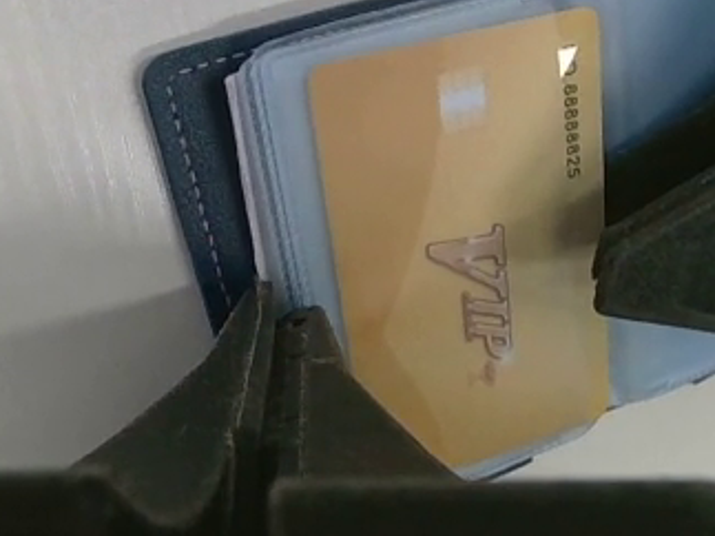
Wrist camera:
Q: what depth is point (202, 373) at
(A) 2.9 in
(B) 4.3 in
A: (B)
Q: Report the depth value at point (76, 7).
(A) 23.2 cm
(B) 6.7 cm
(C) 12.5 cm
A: (C)
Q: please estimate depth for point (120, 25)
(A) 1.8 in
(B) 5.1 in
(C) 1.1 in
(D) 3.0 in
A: (B)
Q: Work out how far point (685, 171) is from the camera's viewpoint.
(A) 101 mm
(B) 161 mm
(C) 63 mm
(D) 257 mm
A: (B)
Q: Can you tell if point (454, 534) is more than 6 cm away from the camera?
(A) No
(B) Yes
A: (A)
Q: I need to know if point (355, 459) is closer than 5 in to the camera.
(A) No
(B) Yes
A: (B)
